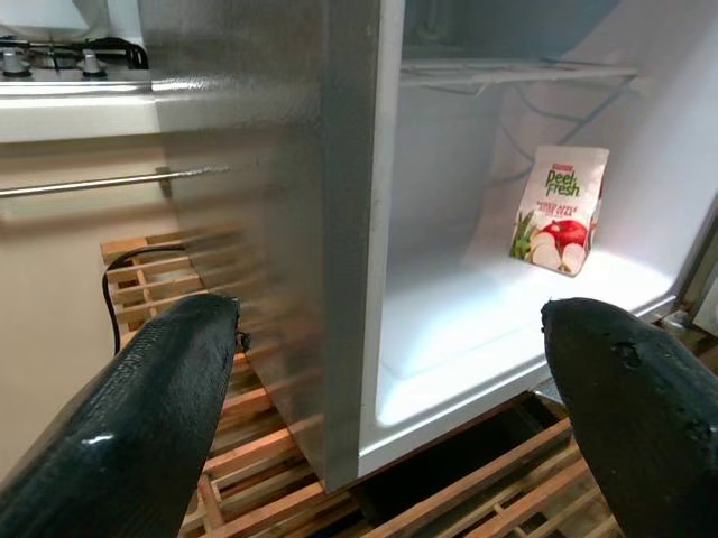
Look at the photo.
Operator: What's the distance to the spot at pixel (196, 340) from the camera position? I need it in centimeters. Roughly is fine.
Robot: ~8 cm.
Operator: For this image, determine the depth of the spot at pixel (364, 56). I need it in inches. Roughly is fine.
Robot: ~7 in.
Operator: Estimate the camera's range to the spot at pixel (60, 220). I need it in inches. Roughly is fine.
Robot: ~21 in.
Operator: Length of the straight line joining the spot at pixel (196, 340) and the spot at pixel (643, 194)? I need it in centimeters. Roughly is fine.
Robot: ~49 cm.
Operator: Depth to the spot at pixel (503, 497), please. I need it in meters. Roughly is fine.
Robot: ~0.31 m.
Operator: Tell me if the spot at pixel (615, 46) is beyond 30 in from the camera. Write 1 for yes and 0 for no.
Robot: 0
